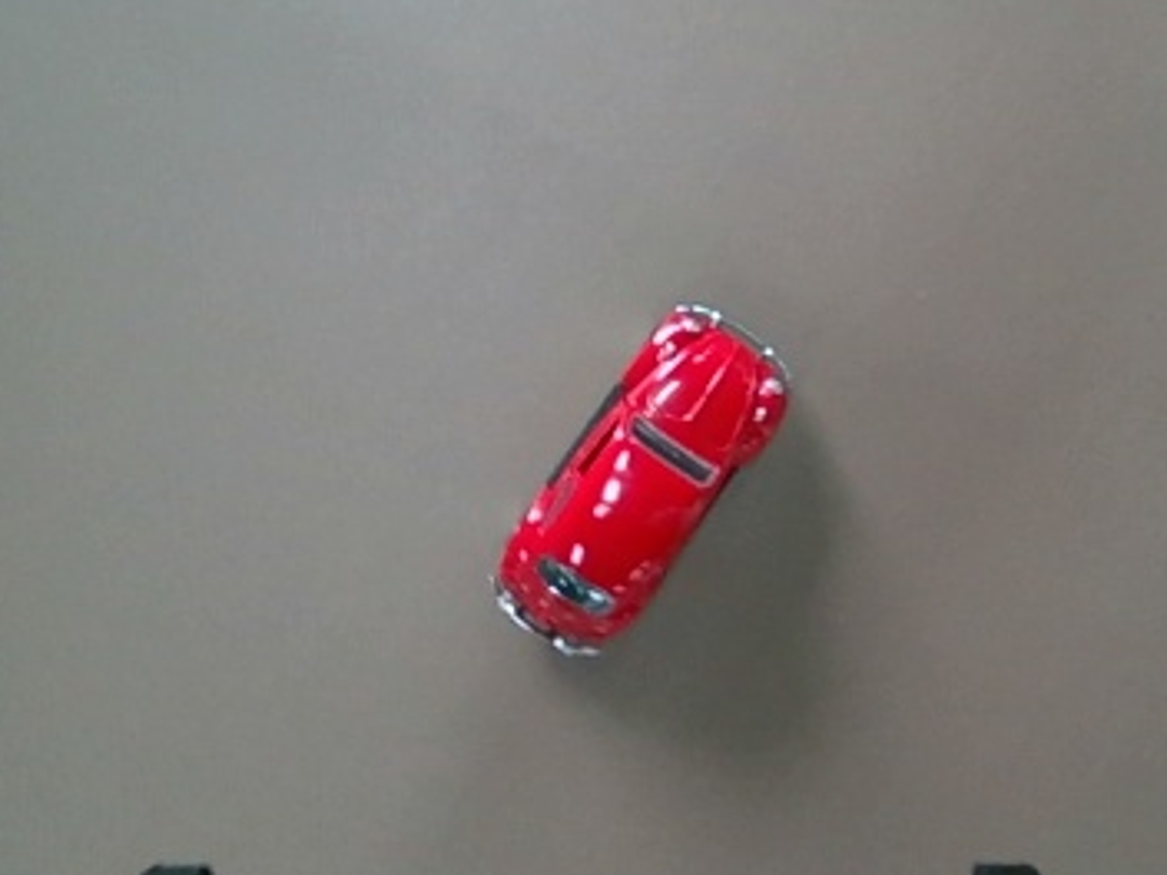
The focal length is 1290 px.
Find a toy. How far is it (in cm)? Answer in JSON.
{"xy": [641, 472], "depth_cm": 36.6}
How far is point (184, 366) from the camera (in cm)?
39.3
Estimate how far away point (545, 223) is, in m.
0.40
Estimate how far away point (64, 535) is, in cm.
39.6
